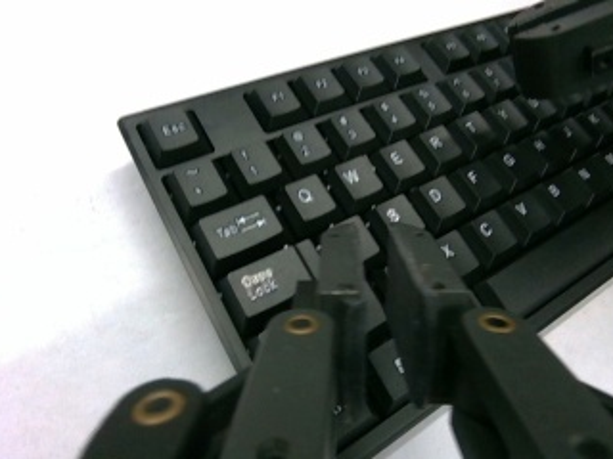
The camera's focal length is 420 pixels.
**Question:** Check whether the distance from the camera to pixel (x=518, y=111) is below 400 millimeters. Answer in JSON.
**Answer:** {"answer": true}

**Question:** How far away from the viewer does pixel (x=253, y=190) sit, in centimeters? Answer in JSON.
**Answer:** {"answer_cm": 13.4}

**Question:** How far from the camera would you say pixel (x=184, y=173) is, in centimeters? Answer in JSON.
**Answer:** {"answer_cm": 13.2}

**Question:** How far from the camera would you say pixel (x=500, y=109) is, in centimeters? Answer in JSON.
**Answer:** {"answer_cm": 16.5}

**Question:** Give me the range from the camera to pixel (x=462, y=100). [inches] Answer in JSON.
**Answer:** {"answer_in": 6.4}

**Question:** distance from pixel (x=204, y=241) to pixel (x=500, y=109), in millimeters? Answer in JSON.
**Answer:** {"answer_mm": 128}

